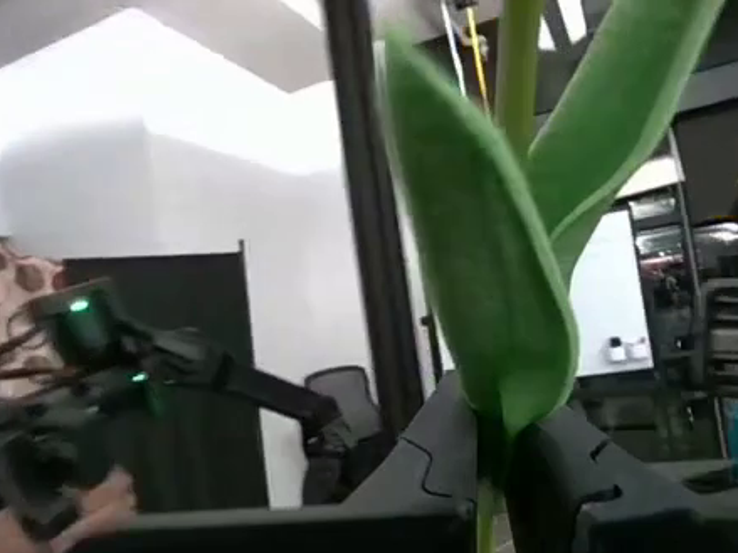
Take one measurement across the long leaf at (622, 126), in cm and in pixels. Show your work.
Real size ≈ 1.6 cm
Opposite edges: (564, 94), (657, 145)
Size in pixels = √((657 - 564)² + (145 - 94)²) = 106 px
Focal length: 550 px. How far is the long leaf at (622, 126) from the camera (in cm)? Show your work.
Distance from the camera = focal length × real size / size in pixels = 550 × 1.6 / 106 = 8.3 cm
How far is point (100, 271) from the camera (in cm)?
243.0
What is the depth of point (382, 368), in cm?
48.2
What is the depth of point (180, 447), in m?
2.244
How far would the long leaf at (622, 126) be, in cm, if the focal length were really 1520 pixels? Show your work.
Distance from the camera = focal length × real size / size in pixels = 1520 × 1.6 / 106 = 22.9 cm
